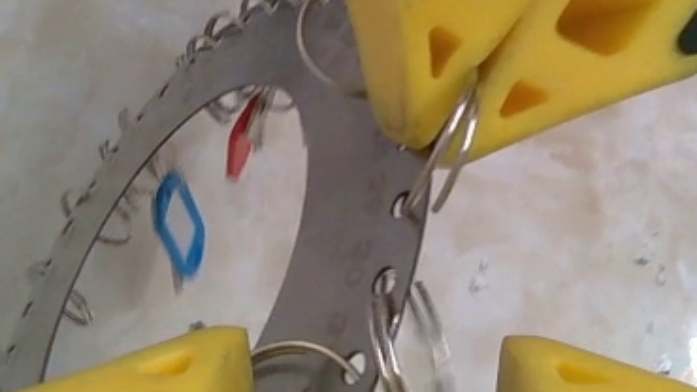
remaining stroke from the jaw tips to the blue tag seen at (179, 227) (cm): 20
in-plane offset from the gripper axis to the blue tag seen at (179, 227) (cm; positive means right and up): [-9, -12]
